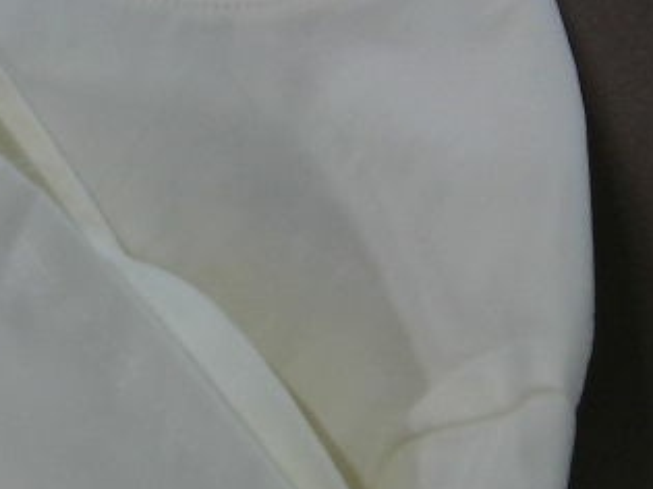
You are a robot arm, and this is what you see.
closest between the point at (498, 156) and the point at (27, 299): The point at (498, 156).
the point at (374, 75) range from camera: 22 centimetres.
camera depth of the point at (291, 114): 22 centimetres.
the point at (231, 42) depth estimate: 23 centimetres.
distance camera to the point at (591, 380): 20 centimetres.
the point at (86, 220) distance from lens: 24 centimetres.
